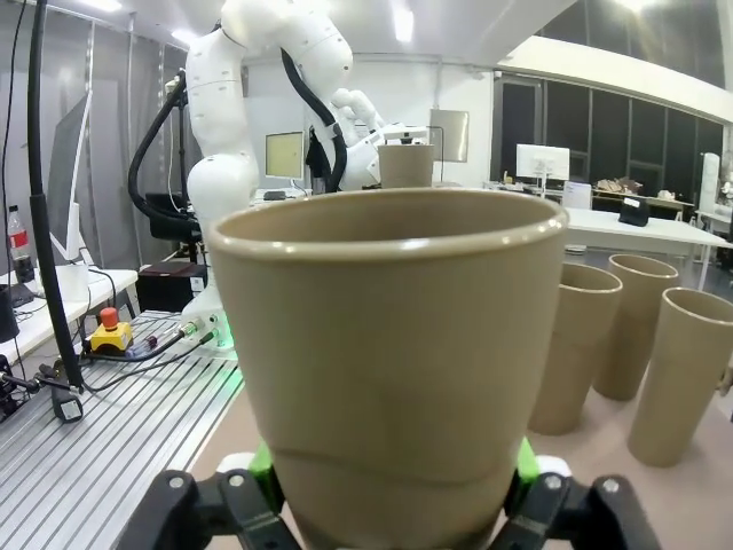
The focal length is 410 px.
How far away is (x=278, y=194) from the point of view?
2.98m

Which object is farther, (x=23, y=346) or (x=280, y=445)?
(x=23, y=346)

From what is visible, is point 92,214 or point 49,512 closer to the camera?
point 49,512

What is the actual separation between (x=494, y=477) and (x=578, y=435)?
36.1 cm

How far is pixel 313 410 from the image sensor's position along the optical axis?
70 millimetres

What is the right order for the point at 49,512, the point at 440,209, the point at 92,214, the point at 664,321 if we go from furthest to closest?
the point at 92,214 > the point at 49,512 > the point at 664,321 > the point at 440,209

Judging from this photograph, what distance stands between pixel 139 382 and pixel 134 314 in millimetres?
1826

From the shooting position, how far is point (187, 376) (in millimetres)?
724

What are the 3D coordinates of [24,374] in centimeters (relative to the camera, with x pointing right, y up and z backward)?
(-63.5, -15.8, -55.9)

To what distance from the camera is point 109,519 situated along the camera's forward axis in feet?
1.27

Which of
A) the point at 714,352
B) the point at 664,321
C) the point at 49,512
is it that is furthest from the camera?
the point at 49,512

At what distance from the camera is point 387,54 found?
5098mm

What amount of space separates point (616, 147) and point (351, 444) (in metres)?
6.70

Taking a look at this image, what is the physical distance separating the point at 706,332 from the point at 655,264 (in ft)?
0.61

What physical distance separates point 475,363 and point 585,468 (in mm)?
355

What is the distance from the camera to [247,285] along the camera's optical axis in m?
0.07

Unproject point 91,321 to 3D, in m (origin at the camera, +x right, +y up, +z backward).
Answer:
(-0.707, -0.083, -0.884)

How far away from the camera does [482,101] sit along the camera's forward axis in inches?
205.96

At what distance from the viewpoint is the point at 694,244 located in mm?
1548

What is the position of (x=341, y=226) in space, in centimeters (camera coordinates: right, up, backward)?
(-0.7, 1.8, -11.7)

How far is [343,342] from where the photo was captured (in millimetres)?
62

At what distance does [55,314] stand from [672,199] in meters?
7.06

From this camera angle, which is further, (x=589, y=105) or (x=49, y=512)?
(x=589, y=105)
